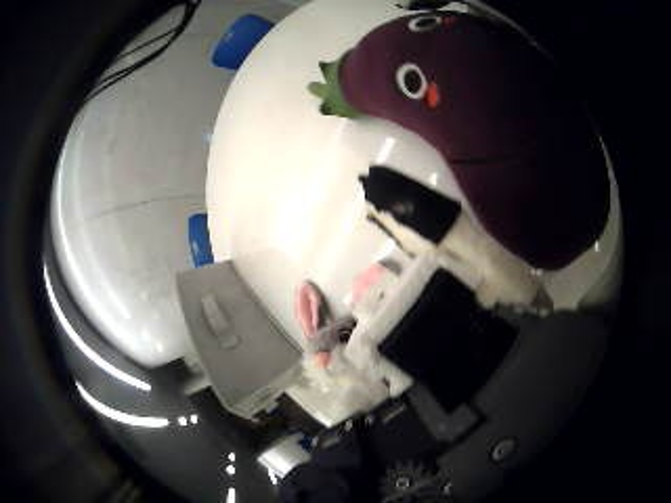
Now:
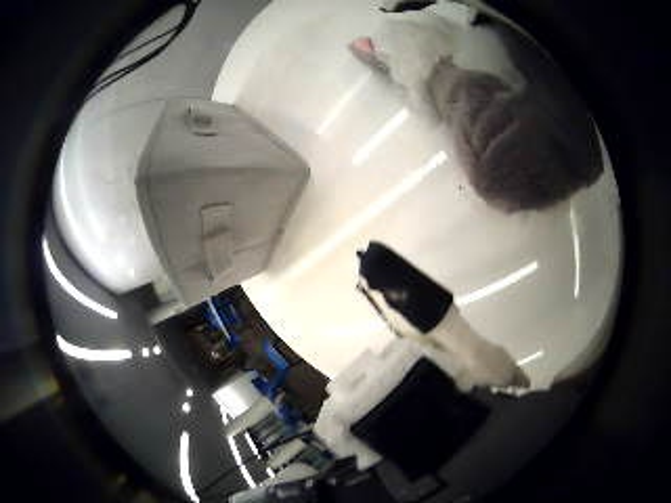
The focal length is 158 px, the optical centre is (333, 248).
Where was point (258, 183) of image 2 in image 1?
[279, 377]
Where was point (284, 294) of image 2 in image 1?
[311, 397]
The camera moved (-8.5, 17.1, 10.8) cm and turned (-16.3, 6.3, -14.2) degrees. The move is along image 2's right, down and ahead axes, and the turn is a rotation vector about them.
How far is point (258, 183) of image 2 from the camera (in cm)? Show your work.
In image 1: (279, 377)
Lens distortion: too large to triangulate
Depth ≈ 12.5 cm
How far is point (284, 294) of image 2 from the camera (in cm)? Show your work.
In image 1: (311, 397)
Lens distortion: too large to triangulate
Depth ≈ 27.7 cm
